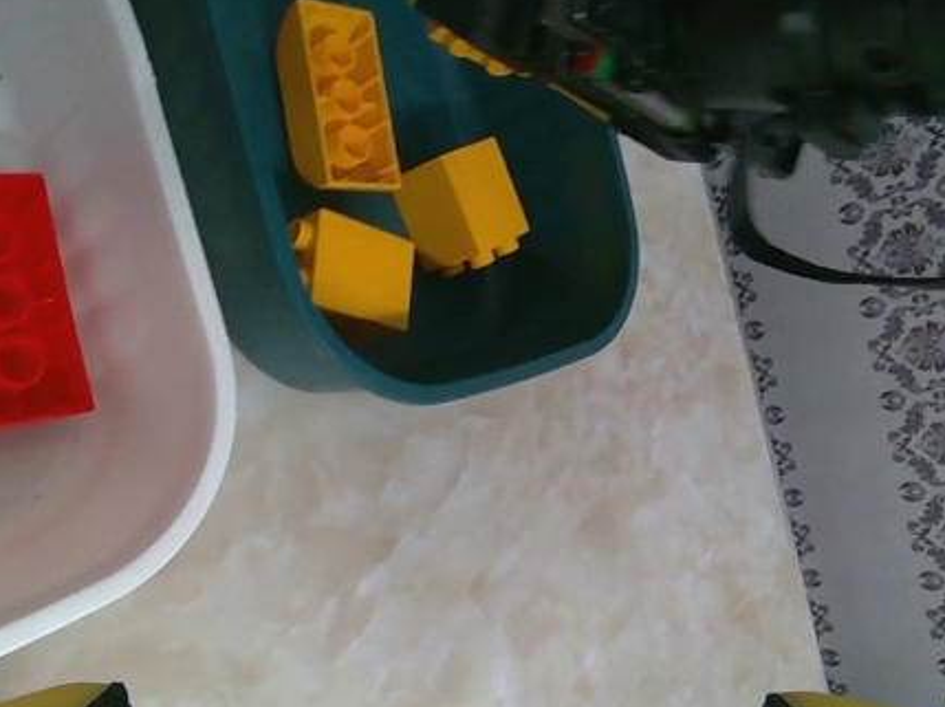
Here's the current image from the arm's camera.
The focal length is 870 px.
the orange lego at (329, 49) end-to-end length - 64 millimeters.
